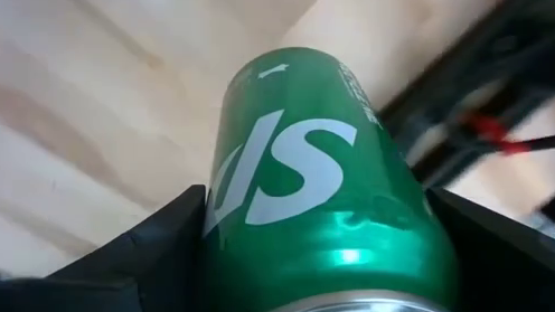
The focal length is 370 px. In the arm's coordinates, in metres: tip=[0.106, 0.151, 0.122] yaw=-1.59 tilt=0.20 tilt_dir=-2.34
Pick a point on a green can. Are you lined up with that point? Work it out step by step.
Green can: at (310, 204)
Where the gripper would land: (331, 205)
Gap right in the image ≈ -0.012 m
Gap up in the image ≈ 0.024 m
Image right, in the arm's axes = (cos(yaw), sin(yaw)) = (cos(-1.59), sin(-1.59)) = (-0.019, -1.000)
Image up, in the arm's axes = (-sin(yaw), cos(yaw)) = (1.000, -0.019)
Move = gap right × image right + gap up × image up = -0.012 × (-0.019, -1.000) + 0.024 × (1.000, -0.019) = (0.024, 0.012) m
Target = tip + move = (0.106, 0.151) + (0.024, 0.012) = (0.130, 0.163) m
Length of the move = √(0.024² + 0.012²) = 0.027 m
Lined up (within 0.02 m)? 0.027 ≥ 0.02, so no
